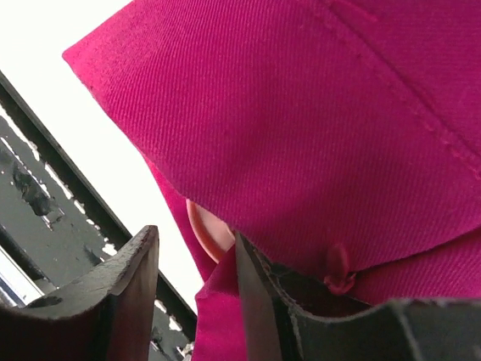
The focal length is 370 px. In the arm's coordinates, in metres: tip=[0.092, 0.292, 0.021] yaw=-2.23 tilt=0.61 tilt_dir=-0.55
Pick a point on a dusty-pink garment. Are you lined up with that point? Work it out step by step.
Dusty-pink garment: at (338, 109)
Going straight down, the gripper lands at: (197, 222)
Offset right in the picture ≈ 0.046 m
Offset up in the picture ≈ 0.051 m
Picture right, in the arm's axes = (cos(yaw), sin(yaw)) = (cos(-2.23), sin(-2.23)) = (-0.612, -0.790)
Picture up, in the arm's axes = (-sin(yaw), cos(yaw)) = (0.790, -0.612)
Move = offset right · picture right + offset up · picture up = 0.046 · (-0.612, -0.790) + 0.051 · (0.790, -0.612) = (0.012, -0.068) m
New position = tip + move = (0.092, 0.292) + (0.012, -0.068) = (0.104, 0.224) m
Distance to move = √(0.012² + (-0.068)²) = 0.069 m
Lined up (within 0.02 m)? 0.069 ≥ 0.02, so no
